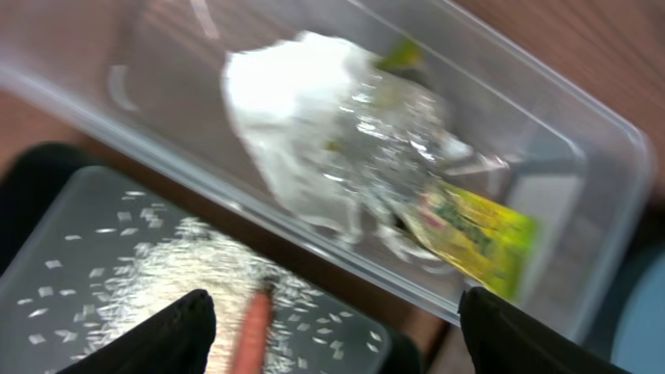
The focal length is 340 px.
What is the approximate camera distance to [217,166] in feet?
0.769

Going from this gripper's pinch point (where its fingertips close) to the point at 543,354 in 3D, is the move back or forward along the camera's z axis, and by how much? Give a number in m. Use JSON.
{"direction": "back", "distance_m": 0.032}

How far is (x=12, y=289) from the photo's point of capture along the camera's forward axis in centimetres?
21.1

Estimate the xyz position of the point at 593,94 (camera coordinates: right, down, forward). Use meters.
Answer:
(0.221, -0.080, 0.285)

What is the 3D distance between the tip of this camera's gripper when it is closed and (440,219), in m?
0.115

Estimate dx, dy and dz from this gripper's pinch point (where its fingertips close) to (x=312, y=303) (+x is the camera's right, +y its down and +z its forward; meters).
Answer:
(-0.015, 0.049, 0.144)

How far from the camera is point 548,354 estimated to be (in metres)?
0.062

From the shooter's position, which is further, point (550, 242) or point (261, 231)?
point (261, 231)

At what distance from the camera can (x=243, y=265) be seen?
0.232 metres

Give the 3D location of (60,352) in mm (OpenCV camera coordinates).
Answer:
(-175, 105, 214)

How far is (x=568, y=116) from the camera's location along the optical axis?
7.24 inches

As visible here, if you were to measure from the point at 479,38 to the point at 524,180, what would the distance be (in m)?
0.127

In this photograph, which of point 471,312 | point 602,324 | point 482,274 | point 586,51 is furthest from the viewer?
point 586,51

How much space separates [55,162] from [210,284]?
0.389ft

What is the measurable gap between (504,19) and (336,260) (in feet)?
0.779

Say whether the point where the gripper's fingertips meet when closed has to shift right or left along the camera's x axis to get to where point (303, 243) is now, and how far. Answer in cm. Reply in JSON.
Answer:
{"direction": "left", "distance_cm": 2.1}

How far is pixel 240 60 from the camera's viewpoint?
0.226 metres

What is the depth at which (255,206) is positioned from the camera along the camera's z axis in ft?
0.776

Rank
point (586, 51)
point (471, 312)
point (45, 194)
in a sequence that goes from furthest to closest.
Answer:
point (586, 51), point (45, 194), point (471, 312)

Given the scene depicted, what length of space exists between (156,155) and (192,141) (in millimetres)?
25

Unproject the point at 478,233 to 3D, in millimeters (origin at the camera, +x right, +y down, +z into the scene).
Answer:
(83, 26, 194)

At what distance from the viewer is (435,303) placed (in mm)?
252

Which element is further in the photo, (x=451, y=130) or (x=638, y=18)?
(x=638, y=18)

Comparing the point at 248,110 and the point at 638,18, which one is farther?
the point at 638,18

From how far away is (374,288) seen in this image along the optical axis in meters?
0.249

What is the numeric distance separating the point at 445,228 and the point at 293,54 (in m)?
0.148

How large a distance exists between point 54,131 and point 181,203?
0.093 m
